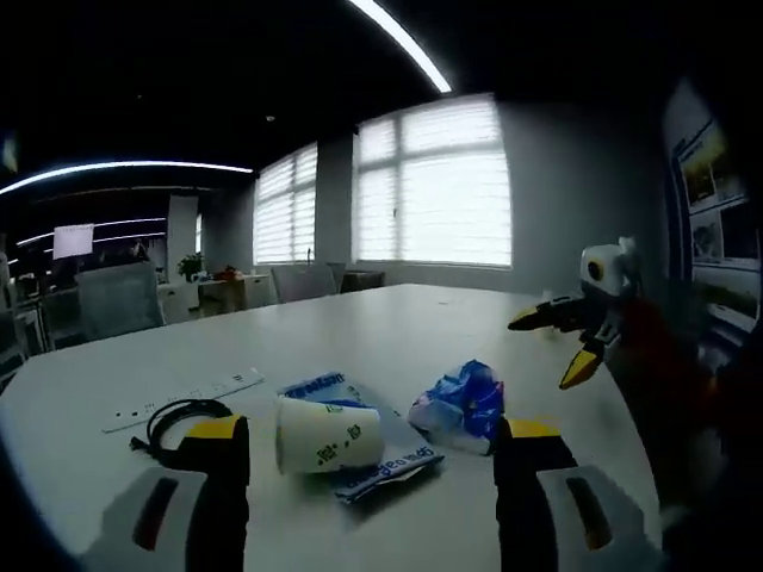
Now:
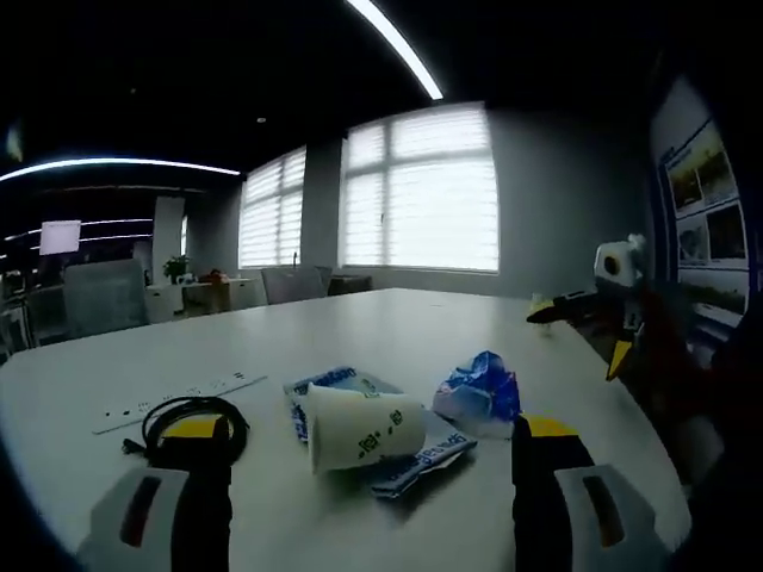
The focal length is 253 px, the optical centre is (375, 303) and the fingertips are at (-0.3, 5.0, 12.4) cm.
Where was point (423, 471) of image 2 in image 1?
[381, 482]
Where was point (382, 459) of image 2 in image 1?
[342, 468]
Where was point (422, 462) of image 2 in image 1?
[381, 473]
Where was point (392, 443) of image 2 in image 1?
[349, 455]
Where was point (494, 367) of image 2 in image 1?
[479, 378]
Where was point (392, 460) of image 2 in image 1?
[355, 469]
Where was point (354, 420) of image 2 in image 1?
[314, 432]
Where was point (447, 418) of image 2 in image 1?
[421, 430]
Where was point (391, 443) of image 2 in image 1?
[348, 455]
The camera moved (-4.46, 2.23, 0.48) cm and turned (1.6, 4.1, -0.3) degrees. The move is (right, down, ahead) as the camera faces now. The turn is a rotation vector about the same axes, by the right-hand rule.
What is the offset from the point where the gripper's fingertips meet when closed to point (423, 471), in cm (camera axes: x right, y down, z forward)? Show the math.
Match in image 1: (381, 482)
Lens distortion: too large to triangulate
Depth by eye ≈ 16.1 cm
Right of the camera ≈ 3.7 cm
Down from the camera ≈ 12.9 cm
From the fingertips = (right, down, depth) - fingertips = (3.7, 12.9, 16.1) - (-0.3, 5.0, 12.4) = (4.0, 7.9, 3.7) cm
Between the fingers? no
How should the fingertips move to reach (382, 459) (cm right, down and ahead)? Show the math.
Match in image 1: (342, 468)
Lens distortion: too large to triangulate
Depth by eye ≈ 16.1 cm
Right of the camera ≈ 0.5 cm
Down from the camera ≈ 11.5 cm
From the fingertips = (right, down, depth) - fingertips = (0.5, 11.5, 16.1) - (-0.3, 5.0, 12.4) = (0.8, 6.5, 3.7) cm
Between the fingers? no
